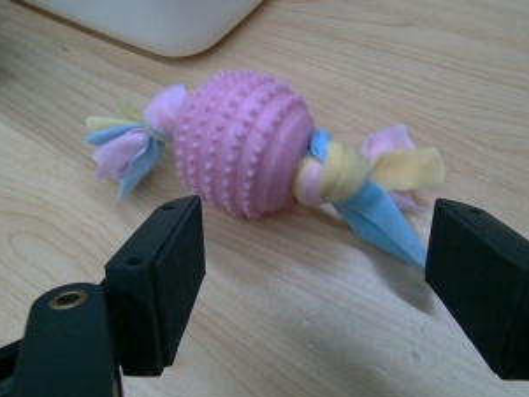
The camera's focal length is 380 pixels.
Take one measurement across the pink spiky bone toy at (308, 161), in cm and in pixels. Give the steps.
Actual size ≈ 13.0 cm
Edge pixels: (113, 117), (418, 187)
Apparent size = √((418 − 113)² + (187 − 117)²) = 313 px
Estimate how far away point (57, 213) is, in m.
0.180
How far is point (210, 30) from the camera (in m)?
0.213
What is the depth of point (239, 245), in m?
0.166
